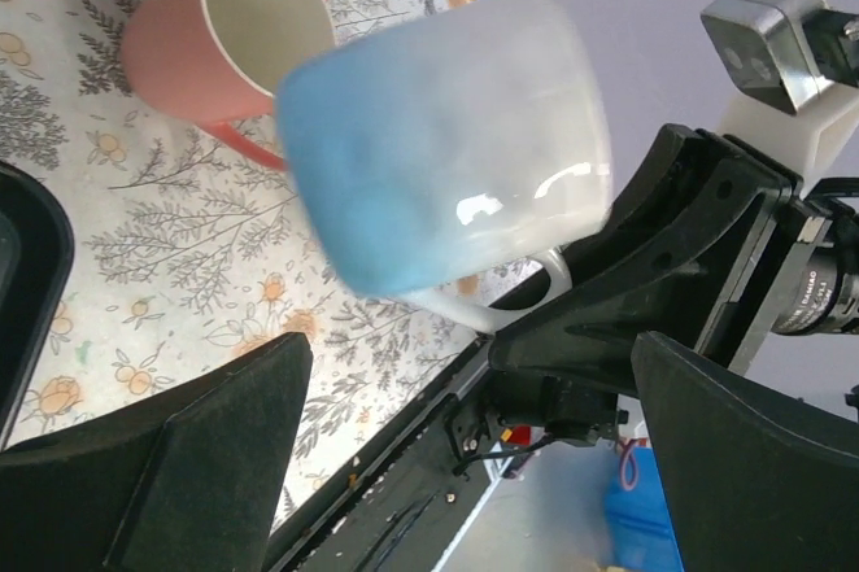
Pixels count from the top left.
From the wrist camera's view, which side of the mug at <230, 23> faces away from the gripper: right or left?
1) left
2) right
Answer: 1)
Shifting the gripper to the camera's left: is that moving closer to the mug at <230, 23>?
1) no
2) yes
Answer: 2)
